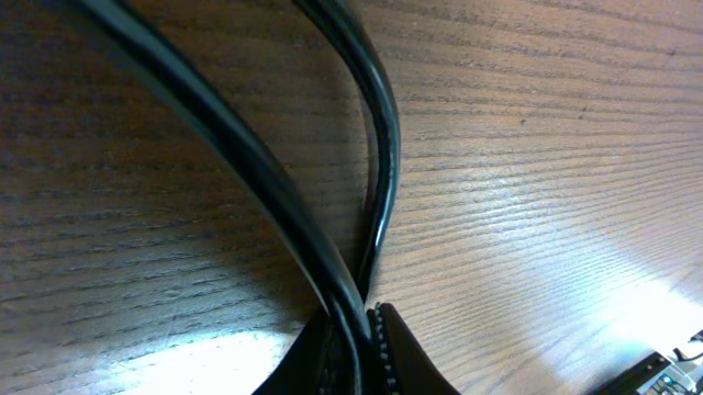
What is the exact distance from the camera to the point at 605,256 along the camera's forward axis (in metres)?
0.179

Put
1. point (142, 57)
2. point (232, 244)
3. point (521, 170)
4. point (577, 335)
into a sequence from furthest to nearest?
point (577, 335) > point (521, 170) > point (232, 244) > point (142, 57)

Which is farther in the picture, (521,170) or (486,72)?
(521,170)

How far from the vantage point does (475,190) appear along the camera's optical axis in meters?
0.097

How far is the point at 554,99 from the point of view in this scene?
0.305 feet

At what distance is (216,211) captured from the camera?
0.064m

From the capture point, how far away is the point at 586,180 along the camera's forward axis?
0.126 meters

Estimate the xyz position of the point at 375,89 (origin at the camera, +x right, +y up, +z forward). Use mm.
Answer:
(4, 19, 63)

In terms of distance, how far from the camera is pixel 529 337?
0.190 meters

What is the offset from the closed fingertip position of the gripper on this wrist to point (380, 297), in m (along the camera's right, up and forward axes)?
(0.009, 0.005, 0.007)

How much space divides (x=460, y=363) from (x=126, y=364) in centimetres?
13.7

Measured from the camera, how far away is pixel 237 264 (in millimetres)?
72

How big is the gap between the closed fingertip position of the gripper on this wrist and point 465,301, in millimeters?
54

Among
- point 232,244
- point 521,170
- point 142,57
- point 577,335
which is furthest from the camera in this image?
point 577,335

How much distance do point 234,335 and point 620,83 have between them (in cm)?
12.7

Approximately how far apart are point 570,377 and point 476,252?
27.6 centimetres

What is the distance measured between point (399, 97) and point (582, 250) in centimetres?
13.7

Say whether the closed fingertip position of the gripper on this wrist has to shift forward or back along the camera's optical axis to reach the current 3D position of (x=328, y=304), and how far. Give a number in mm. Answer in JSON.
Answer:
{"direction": "back", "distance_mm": 22}

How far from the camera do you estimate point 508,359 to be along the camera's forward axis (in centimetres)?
19.0

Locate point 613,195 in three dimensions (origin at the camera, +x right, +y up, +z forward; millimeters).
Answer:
(106, 1, 145)

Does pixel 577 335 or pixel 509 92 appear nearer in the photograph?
pixel 509 92

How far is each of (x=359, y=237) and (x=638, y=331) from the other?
39.9 centimetres

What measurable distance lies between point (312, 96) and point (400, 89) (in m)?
0.018

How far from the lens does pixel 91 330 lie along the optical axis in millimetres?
64

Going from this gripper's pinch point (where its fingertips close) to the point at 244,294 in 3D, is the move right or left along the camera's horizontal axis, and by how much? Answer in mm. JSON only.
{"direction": "left", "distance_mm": 23}

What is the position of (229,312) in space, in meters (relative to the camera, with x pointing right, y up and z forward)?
(-0.027, -0.025, 0.078)

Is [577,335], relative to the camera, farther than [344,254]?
Yes
